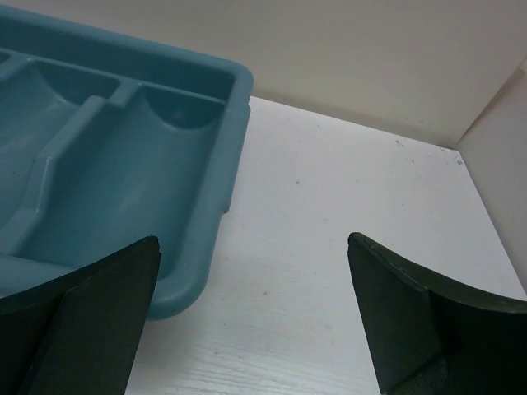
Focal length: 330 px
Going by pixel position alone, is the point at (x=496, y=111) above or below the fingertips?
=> above
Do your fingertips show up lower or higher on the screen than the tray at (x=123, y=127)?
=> lower
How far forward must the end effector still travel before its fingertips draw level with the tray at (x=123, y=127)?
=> 0.198 m
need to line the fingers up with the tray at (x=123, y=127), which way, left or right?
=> left
